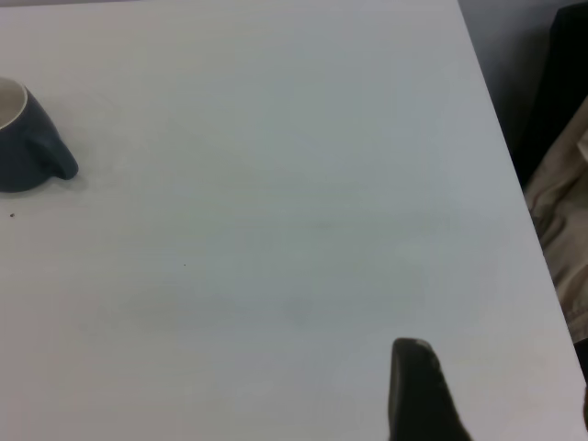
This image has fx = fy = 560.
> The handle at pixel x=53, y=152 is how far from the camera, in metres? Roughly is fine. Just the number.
0.55
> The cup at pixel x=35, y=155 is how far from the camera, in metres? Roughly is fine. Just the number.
0.54
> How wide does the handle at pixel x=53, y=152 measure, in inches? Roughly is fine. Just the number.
1
